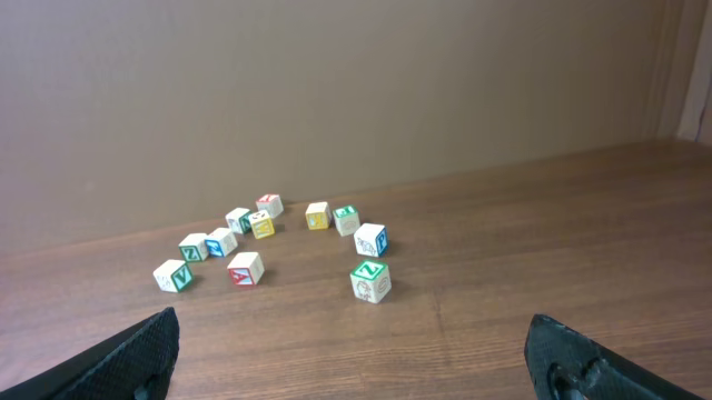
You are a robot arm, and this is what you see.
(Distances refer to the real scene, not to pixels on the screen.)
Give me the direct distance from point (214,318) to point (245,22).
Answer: Roughly 16.1 inches in a straight line.
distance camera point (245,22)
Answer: Roughly 20.6 inches from the viewpoint.
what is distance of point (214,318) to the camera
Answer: Roughly 15.8 inches from the viewpoint.
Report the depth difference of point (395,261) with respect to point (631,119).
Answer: Approximately -6.3 inches.
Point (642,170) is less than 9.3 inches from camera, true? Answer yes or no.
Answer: no
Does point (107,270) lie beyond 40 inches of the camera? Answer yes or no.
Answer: no
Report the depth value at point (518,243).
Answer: The depth is 16.7 inches.
